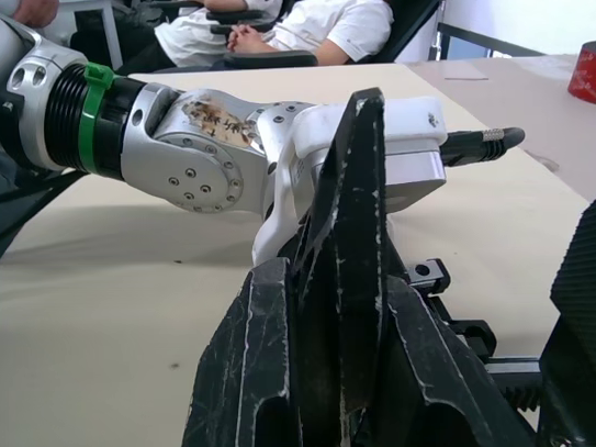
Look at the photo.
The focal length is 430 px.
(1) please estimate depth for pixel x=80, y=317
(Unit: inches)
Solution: 8in
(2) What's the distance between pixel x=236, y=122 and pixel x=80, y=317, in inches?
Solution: 5in
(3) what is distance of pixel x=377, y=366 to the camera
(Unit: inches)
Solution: 3in
